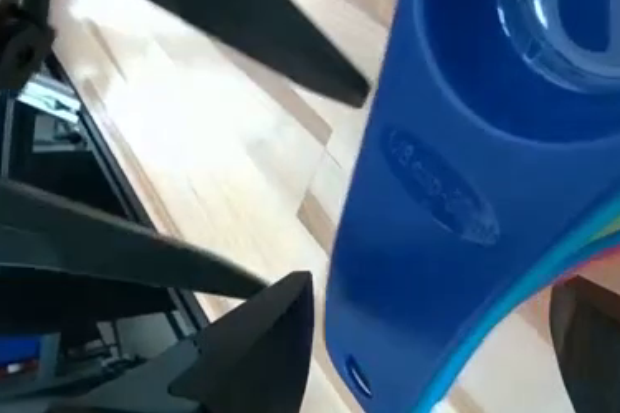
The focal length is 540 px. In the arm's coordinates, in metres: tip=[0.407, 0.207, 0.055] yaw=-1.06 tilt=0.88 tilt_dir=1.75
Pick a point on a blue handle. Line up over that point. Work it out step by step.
Blue handle: at (419, 218)
Spot straight below the gripper: (437, 297)
Offset right in the picture ≈ 0.006 m, ignoring height (the point only appears left of the landing spot because of the viewpoint)
Offset up in the picture ≈ 0.017 m
Picture right, in the arm's axes = (cos(yaw), sin(yaw)) = (cos(-1.06), sin(-1.06)) = (0.489, -0.872)
Picture up, in the arm's axes = (-sin(yaw), cos(yaw)) = (0.872, 0.489)
Move = offset right × picture right + offset up × picture up = 0.006 × (0.489, -0.872) + 0.017 × (0.872, 0.489) = (0.018, 0.003) m
New position = tip + move = (0.407, 0.207) + (0.018, 0.003) = (0.425, 0.210) m
Length of the move = √(0.018² + 0.003²) = 0.018 m
Lined up before moving (within 0.02 m)? 0.018 < 0.02, so yes
